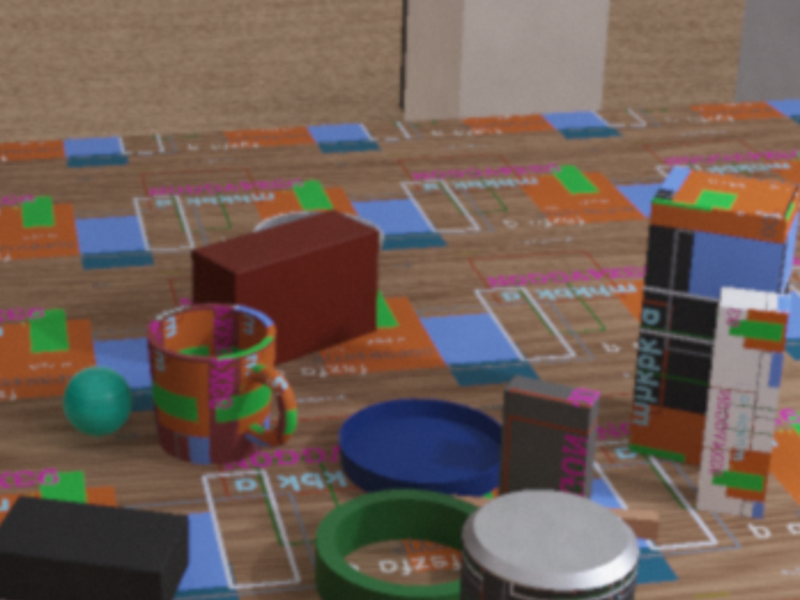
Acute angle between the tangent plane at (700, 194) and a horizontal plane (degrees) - 1 degree
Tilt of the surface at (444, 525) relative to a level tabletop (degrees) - 90 degrees
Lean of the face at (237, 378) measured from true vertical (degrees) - 4 degrees
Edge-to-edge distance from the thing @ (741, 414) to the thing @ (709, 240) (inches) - 0.8 inches
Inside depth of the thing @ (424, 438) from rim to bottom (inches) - 0.4 inches
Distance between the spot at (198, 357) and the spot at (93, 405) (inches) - 3.0 inches
